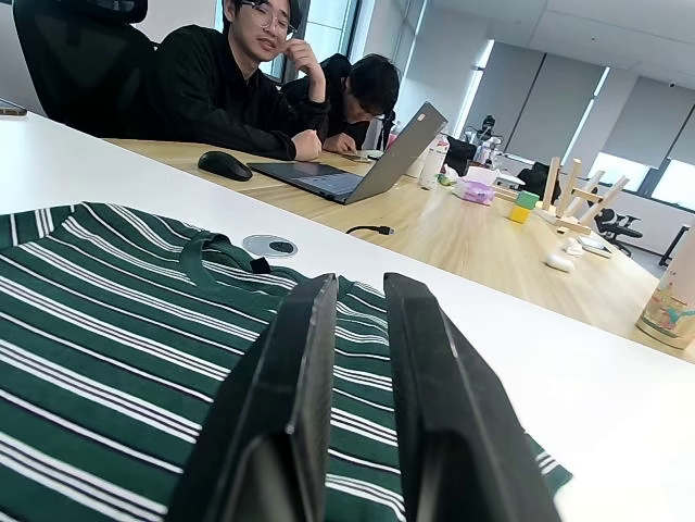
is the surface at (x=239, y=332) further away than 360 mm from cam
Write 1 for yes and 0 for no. 0
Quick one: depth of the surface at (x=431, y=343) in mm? I'd say 64 mm.
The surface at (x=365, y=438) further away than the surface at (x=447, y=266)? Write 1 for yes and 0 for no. 0
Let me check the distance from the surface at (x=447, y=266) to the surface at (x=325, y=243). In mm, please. Roughly 206 mm.
